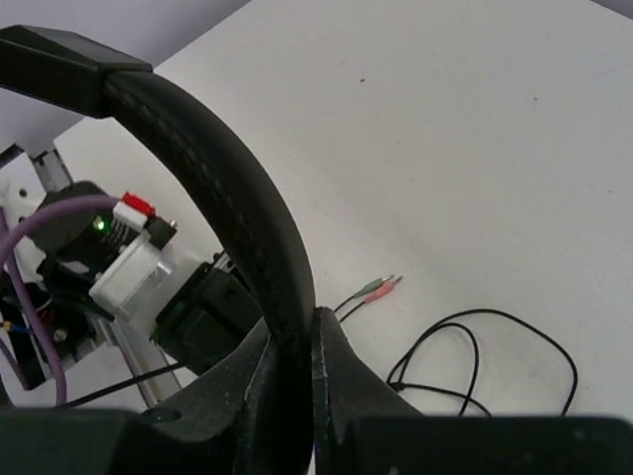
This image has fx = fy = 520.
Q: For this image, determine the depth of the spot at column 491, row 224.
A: The range from the camera to the spot at column 491, row 224 is 558 millimeters.
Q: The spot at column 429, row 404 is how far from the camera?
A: The depth of the spot at column 429, row 404 is 480 millimeters.
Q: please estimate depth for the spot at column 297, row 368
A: The distance between the camera and the spot at column 297, row 368 comes out to 110 millimeters.
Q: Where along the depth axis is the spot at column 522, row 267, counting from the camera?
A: From where the picture was taken, the spot at column 522, row 267 is about 524 millimeters away.
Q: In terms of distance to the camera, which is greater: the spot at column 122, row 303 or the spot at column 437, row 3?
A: In this photo, of the spot at column 122, row 303 and the spot at column 437, row 3, the more distant one is the spot at column 437, row 3.
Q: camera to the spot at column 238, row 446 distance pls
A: The spot at column 238, row 446 sits 66 millimeters from the camera.
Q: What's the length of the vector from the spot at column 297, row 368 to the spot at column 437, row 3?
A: The distance of the spot at column 297, row 368 from the spot at column 437, row 3 is about 774 millimeters.
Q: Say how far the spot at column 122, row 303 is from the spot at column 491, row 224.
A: The distance from the spot at column 122, row 303 to the spot at column 491, row 224 is 407 millimeters.
